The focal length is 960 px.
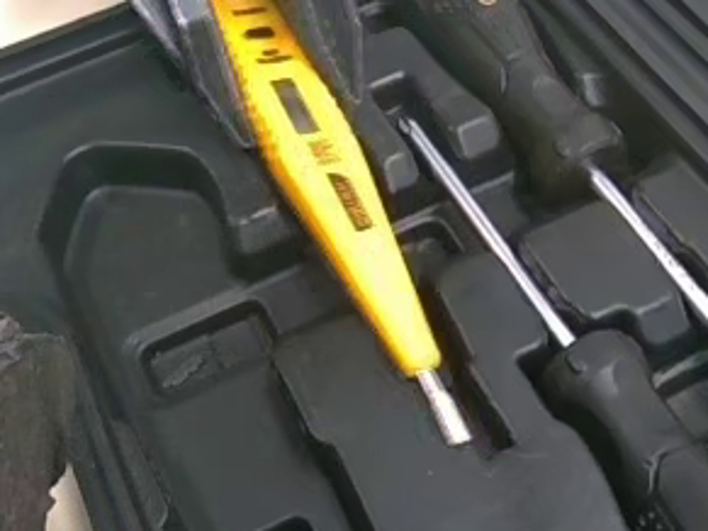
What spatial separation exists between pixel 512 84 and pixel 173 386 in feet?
0.323

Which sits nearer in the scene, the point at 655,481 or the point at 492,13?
the point at 655,481

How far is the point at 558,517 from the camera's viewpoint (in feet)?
0.513

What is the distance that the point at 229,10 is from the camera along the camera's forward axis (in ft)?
0.727

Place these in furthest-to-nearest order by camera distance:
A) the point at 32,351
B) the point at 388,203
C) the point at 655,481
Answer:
1. the point at 388,203
2. the point at 655,481
3. the point at 32,351

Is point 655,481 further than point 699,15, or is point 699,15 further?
point 699,15

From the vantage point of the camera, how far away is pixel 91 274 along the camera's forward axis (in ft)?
0.669

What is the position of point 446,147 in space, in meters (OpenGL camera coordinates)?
(0.020, 0.026, -0.213)

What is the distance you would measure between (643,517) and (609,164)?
7.7cm

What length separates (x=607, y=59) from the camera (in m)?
0.214

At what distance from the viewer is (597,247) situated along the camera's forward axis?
189 mm

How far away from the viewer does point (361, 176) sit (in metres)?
0.196

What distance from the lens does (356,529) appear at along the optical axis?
165 mm

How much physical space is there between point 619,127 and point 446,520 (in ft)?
0.333

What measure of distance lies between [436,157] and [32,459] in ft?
0.444

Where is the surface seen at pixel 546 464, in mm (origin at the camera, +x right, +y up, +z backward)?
(33, -34, -162)

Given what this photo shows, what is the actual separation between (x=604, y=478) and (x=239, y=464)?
0.214ft

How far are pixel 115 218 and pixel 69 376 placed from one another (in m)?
0.109

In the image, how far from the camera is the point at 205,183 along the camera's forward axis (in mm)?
210

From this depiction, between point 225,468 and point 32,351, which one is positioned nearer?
point 32,351

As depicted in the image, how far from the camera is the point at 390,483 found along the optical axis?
16.3cm

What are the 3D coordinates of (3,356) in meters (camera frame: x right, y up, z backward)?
(-0.032, -0.008, -0.085)

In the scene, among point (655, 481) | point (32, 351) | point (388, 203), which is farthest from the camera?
point (388, 203)
